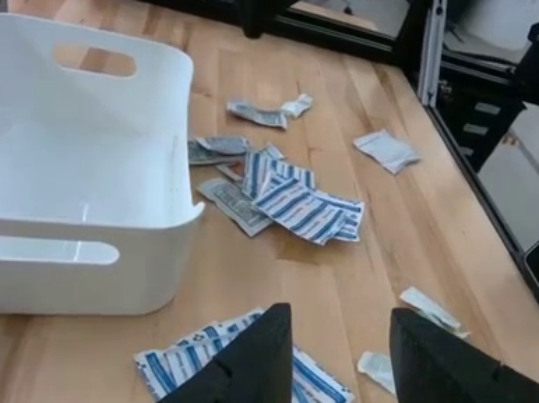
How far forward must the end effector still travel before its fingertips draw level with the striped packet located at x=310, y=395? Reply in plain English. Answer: Looking down the gripper's axis, the fingertips are behind the striped packet located at x=310, y=395 by 11.7 cm.
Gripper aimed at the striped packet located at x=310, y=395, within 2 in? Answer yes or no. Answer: No
